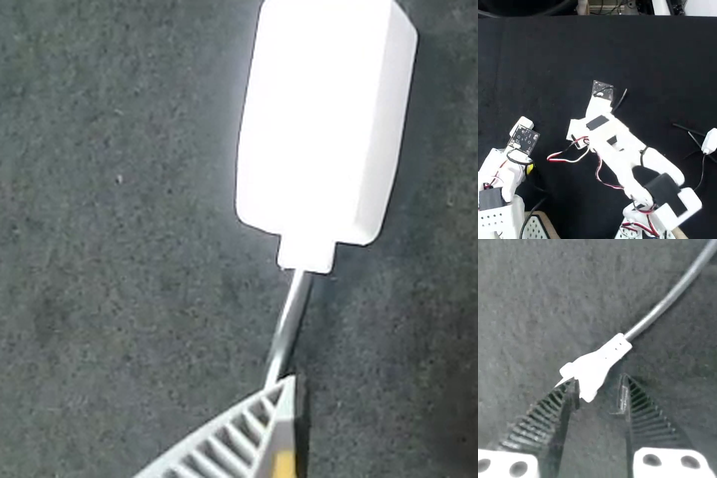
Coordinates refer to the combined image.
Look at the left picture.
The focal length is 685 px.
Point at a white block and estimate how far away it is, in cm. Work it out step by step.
Position in the image: (323, 110)
Edge pixels: (243, 112), (401, 138)
Size in the image = √((401 - 243)² + (138 - 112)²) = 160 px
True size ≈ 3.4 cm
Depth = focal length · true size / size in the image = 685 · 3.4 / 160 = 14.6 cm
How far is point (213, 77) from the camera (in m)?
0.17
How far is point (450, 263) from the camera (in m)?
0.14
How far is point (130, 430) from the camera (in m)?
0.17
